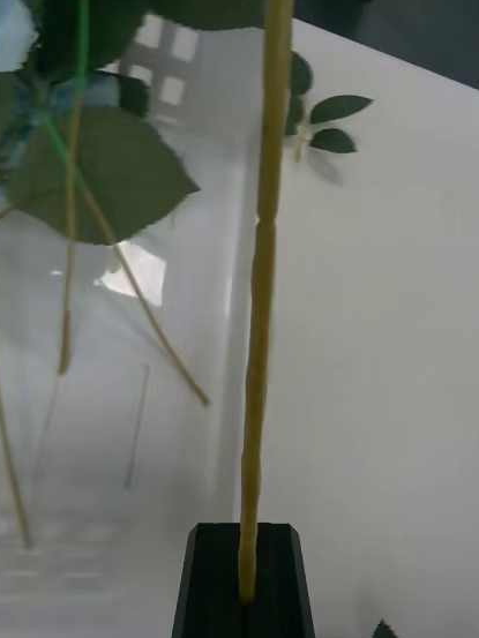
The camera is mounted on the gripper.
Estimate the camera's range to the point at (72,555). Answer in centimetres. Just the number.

24.1

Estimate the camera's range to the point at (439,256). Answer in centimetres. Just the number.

43.0

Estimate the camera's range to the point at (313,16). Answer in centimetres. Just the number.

168.8

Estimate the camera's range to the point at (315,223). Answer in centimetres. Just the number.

39.3

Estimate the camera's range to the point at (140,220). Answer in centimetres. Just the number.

30.5

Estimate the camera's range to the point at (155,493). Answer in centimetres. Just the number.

26.9

